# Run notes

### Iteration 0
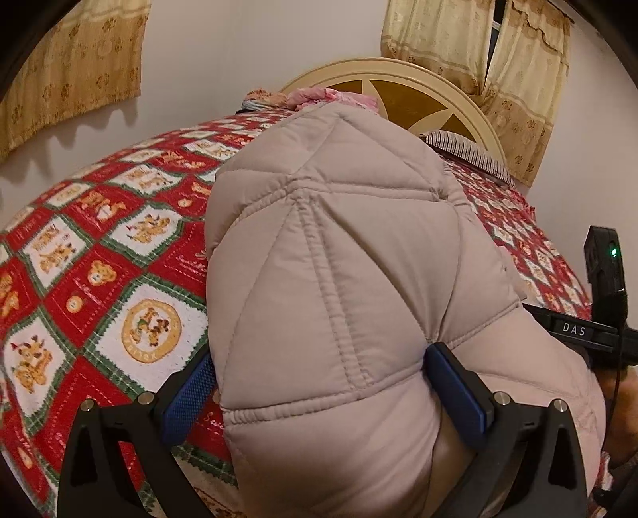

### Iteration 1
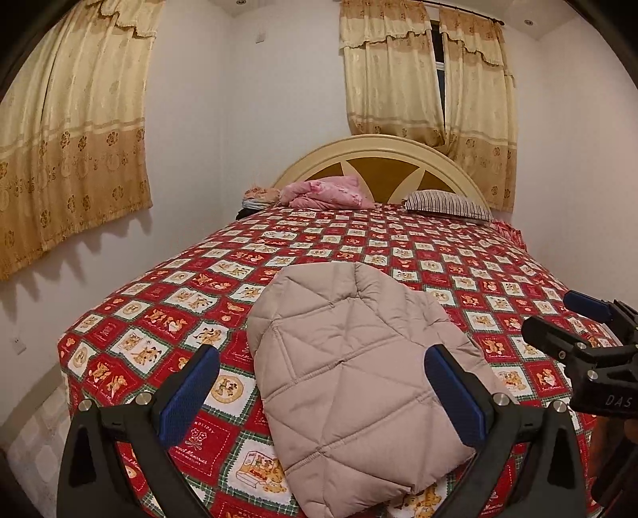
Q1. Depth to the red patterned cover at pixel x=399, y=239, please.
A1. approx. 96.2 centimetres

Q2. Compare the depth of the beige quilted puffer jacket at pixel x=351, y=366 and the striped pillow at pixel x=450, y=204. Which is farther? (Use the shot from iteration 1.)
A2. the striped pillow

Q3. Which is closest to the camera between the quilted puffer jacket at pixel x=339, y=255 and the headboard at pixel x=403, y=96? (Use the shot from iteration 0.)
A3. the quilted puffer jacket

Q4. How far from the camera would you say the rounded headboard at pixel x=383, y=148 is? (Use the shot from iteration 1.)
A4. approx. 165.7 centimetres

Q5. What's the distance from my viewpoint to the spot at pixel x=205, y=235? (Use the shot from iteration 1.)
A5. approx. 202.0 centimetres

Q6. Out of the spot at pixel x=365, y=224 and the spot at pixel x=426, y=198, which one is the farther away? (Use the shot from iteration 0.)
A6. the spot at pixel x=426, y=198

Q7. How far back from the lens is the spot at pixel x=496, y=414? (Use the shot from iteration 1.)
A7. approx. 5.6 centimetres

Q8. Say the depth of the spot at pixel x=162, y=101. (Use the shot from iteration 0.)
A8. approx. 102.8 centimetres

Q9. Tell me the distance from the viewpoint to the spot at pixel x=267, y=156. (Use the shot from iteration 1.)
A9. approx. 192.0 centimetres

